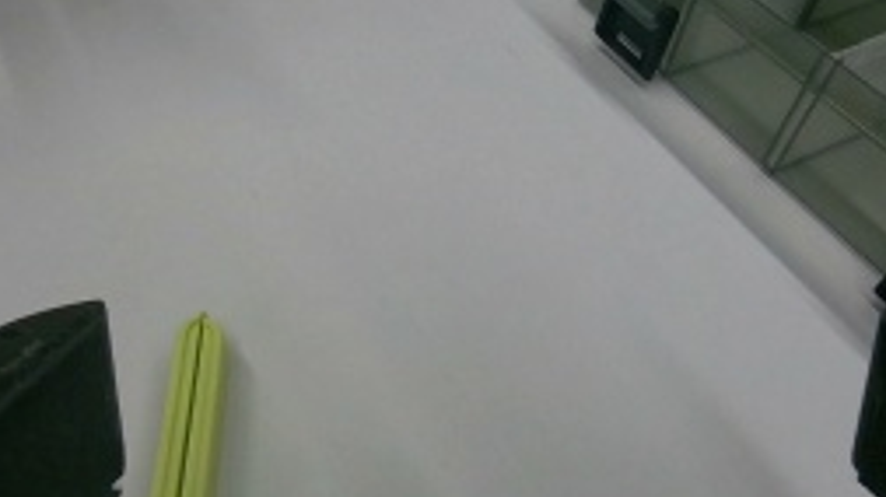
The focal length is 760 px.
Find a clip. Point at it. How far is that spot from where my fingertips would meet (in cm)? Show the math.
Where the fingertips would meet: at (482, 327), depth ≈ 11.2 cm
Clip: at (176, 470), depth ≈ 14.6 cm
Forward = object depth - fingertip depth = 14.6 - 11.2 = 3.4 cm
Right of the fingertips ≈ -5.6 cm
Down from the fingertips ≈ 3.0 cm
Total distance = √(forward² + right² + down²) = √(3.4² + (-5.6)² + 3.0²) = 7.2 cm
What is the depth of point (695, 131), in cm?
23.1
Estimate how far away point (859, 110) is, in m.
0.18
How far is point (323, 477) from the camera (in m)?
0.16
